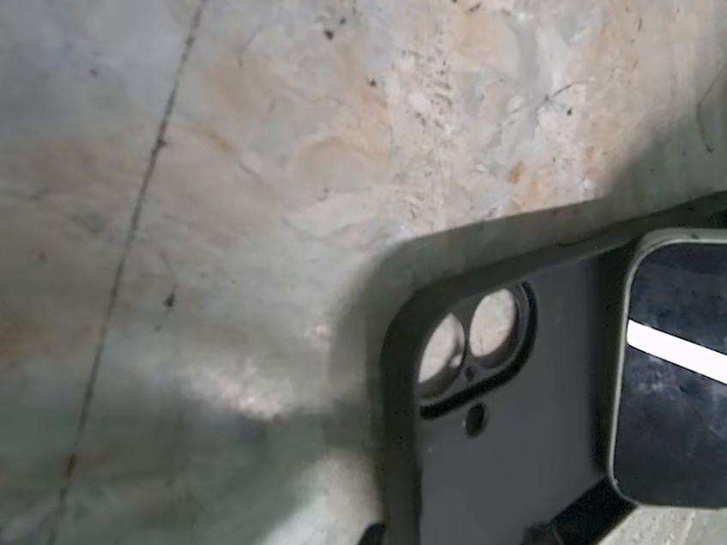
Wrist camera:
What's the z-distance of the spot at pixel (693, 64) from the camera?
a) 10.6 centimetres b) 21.6 centimetres c) 15.1 centimetres
c)
What's the z-distance of the spot at pixel (124, 431) from the camera?
a) 25.1 centimetres b) 15.1 centimetres c) 9.0 centimetres d) 41.8 centimetres
c)
What's the z-distance of the spot at pixel (485, 68) from the camera?
a) 16.0 centimetres b) 11.1 centimetres
b)
